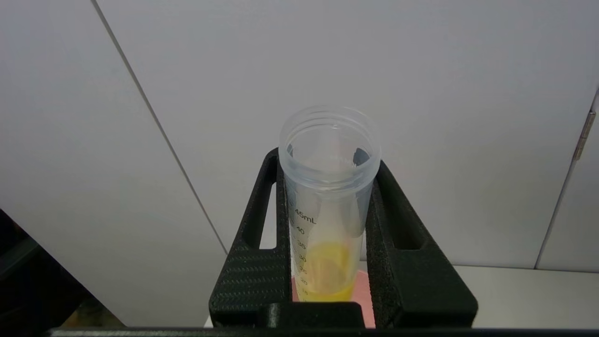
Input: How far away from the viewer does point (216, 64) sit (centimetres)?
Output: 27.8 centimetres.
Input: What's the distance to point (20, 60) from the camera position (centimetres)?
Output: 31.8 centimetres.
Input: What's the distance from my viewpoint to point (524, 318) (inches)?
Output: 12.0 inches.
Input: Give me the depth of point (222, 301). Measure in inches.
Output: 2.6 inches.
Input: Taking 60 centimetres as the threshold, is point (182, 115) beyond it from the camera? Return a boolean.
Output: False
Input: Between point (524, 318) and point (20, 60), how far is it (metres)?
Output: 0.591 metres.
